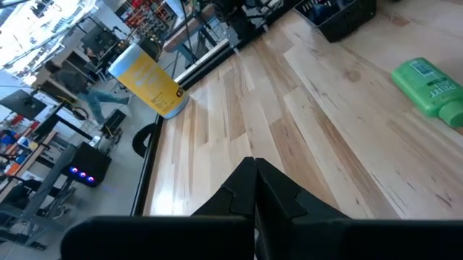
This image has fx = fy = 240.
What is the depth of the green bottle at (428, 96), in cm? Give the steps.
True size ≈ 4.4 cm
Endpoints: (419, 109), (446, 74)
Size in the image = sqrt((446 - 419)^2 + (109 - 74)^2) = 44 px
Depth = focal length * true size / size in the image = 240 * 4.4 / 44 = 24.0 cm
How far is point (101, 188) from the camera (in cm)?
323.0
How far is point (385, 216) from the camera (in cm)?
21.7
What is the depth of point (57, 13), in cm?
457.5
